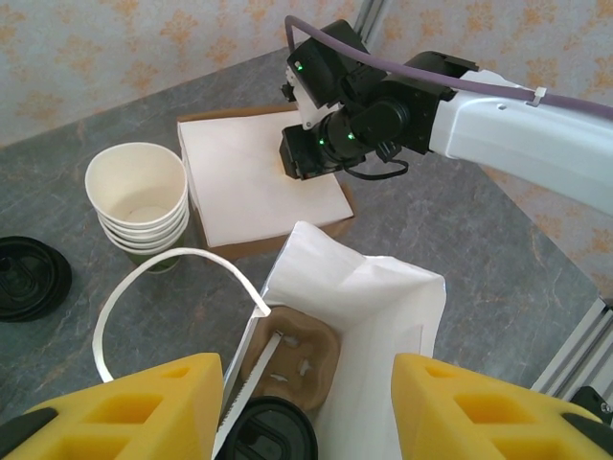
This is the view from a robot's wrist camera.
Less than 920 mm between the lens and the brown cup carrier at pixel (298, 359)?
yep
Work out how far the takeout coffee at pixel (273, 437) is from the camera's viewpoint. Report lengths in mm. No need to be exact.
321 mm
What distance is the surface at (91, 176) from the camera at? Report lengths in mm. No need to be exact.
336 mm
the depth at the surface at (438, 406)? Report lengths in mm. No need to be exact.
65 mm
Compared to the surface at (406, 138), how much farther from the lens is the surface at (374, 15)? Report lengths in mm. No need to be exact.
443 mm
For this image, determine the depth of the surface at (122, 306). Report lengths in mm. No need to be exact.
457 mm
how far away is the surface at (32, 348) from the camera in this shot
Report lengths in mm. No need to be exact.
417 mm
